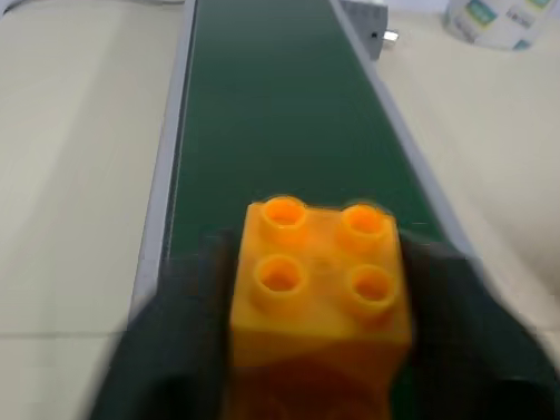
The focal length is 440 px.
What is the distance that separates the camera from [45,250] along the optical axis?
0.208 m

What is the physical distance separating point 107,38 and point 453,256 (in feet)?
1.254

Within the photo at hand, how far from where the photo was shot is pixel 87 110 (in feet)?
0.970

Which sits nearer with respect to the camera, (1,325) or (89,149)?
(1,325)

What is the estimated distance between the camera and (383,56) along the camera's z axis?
1.299ft

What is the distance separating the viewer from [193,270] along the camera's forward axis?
8.3 cm

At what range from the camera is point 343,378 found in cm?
8.2

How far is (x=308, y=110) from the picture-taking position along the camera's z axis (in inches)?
6.91

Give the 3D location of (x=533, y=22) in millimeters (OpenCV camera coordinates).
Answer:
(235, -173, 406)

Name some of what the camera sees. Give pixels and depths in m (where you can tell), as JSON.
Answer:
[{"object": "conveyor", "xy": [269, 85]}, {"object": "block", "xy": [321, 285], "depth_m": 0.082}]

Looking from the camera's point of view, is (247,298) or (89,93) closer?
(247,298)

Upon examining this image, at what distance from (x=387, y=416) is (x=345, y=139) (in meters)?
0.105

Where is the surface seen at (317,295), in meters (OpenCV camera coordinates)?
(0.007, 0.016, 0.080)

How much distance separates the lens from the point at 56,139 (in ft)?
0.887

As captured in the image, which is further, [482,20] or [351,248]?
[482,20]

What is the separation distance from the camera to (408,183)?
0.150 metres

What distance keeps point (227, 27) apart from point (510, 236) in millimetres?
188

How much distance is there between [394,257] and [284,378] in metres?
0.031
